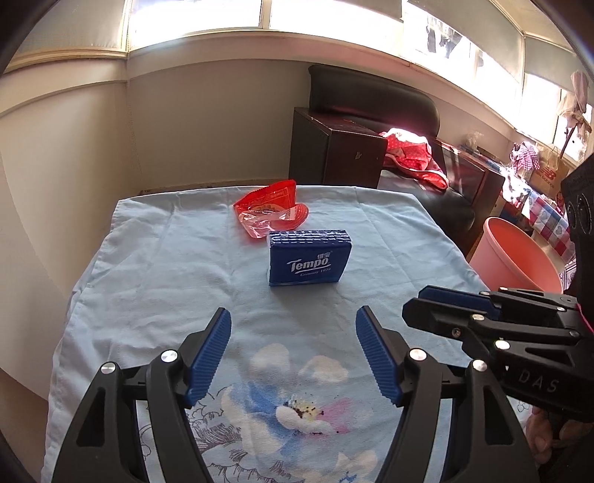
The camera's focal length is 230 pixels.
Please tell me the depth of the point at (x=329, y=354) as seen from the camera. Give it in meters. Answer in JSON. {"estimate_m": 0.17}
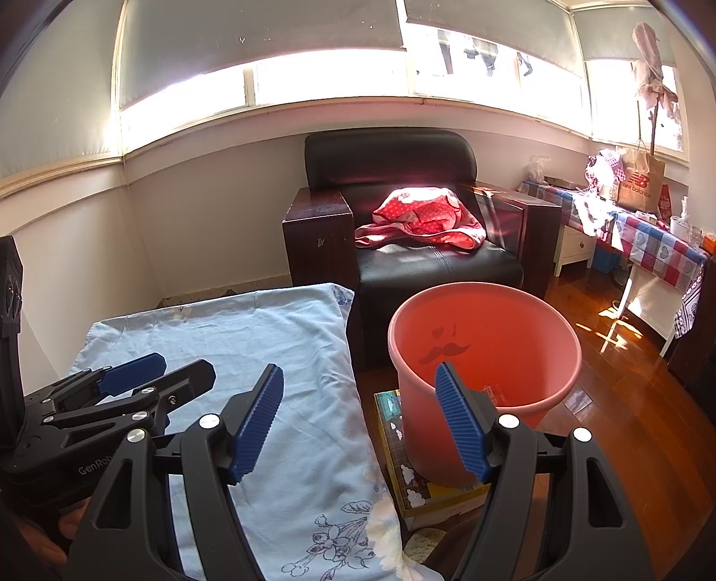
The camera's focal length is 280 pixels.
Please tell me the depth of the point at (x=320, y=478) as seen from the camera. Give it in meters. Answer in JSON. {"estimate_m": 0.18}
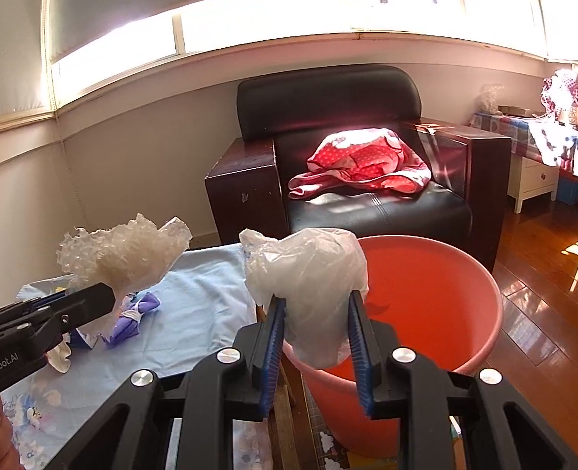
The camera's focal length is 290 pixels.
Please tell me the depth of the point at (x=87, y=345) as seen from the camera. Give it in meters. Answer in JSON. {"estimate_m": 0.30}
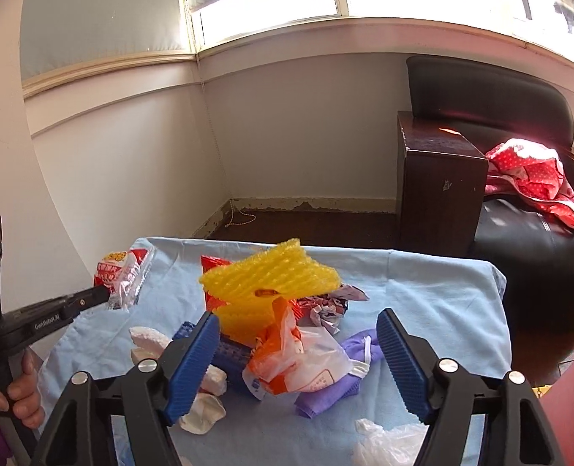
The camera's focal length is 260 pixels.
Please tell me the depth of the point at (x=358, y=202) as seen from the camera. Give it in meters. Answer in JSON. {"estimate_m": 1.33}
